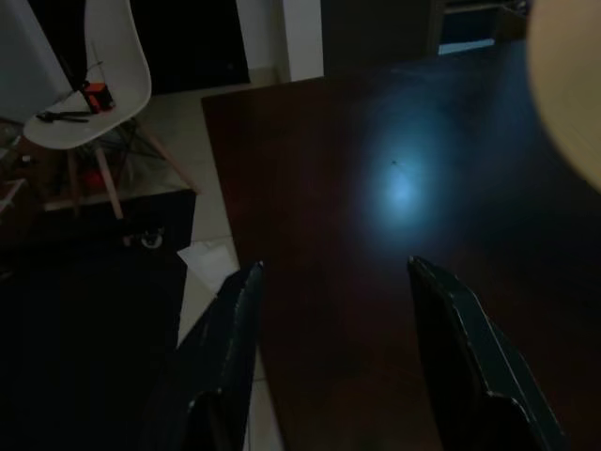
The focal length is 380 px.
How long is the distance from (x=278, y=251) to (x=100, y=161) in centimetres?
98.8

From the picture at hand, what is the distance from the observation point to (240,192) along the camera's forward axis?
39.2cm

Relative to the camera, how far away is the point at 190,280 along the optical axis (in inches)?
41.63

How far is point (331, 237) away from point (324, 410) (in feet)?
0.480

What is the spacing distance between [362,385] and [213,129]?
15.21 inches

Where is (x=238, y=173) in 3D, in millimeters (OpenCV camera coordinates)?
(-71, -56, 419)

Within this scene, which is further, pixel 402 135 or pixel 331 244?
pixel 402 135

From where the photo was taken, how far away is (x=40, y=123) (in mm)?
1100

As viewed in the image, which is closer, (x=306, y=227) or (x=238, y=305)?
(x=238, y=305)

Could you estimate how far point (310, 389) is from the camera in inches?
9.05

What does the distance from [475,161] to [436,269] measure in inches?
13.63

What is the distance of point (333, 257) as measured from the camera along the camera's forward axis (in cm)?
31.1

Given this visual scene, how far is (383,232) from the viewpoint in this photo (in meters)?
0.330

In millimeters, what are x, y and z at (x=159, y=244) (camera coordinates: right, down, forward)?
(-437, 60, 1165)

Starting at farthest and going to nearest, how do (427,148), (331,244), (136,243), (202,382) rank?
(136,243) > (427,148) > (331,244) > (202,382)

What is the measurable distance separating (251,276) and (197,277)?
3.304 ft

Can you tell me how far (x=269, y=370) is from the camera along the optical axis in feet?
0.788

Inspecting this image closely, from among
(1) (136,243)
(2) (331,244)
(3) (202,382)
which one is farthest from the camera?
(1) (136,243)

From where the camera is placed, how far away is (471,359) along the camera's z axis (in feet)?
0.233

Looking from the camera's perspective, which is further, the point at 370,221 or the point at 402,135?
the point at 402,135

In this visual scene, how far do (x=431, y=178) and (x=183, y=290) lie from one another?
821mm

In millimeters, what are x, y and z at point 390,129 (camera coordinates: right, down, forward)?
(107, -117, 468)

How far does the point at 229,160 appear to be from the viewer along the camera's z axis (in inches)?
17.34
